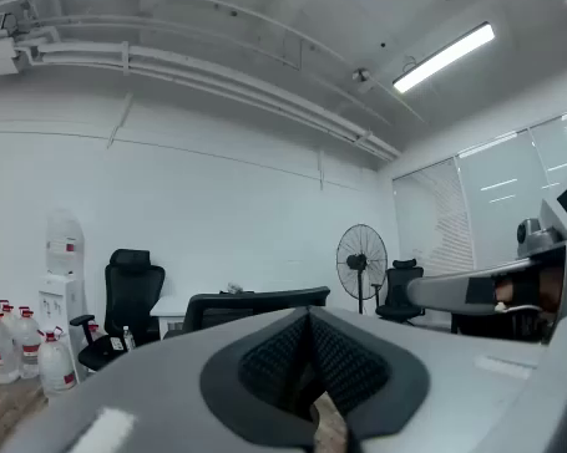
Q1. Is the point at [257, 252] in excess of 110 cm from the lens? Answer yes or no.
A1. yes

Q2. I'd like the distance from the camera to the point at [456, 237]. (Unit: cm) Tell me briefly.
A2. Somewhere near 198 cm.

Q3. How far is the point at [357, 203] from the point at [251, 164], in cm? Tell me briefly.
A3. 178 cm

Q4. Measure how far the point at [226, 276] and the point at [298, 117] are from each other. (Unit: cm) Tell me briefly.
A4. Close to 200 cm.

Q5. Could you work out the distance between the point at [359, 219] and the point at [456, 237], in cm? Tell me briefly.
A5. About 150 cm.

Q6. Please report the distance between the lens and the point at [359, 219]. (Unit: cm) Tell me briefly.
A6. Estimated at 284 cm.

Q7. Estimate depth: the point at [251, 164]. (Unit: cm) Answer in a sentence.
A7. I'd estimate 213 cm.

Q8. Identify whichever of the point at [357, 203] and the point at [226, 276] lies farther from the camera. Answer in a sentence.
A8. The point at [357, 203] is further away.

